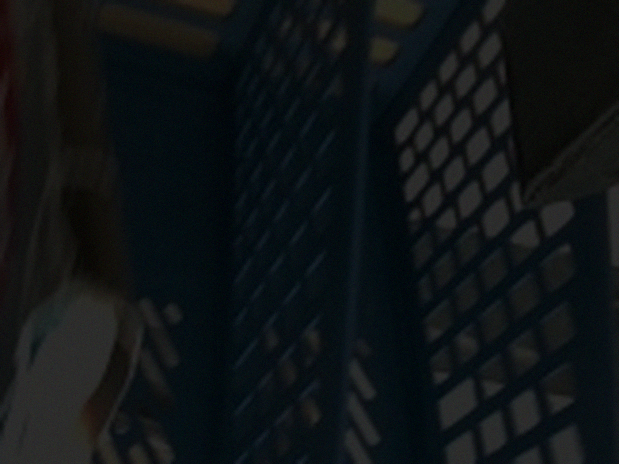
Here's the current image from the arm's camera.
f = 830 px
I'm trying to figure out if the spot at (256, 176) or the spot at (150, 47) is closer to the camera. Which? The spot at (256, 176)
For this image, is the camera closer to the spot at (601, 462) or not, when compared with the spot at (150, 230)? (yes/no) Yes
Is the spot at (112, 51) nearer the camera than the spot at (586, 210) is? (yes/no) No
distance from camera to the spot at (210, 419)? Approx. 0.300 meters
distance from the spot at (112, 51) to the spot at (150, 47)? Approx. 0.018 meters
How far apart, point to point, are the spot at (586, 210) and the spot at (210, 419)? Approx. 0.146 meters
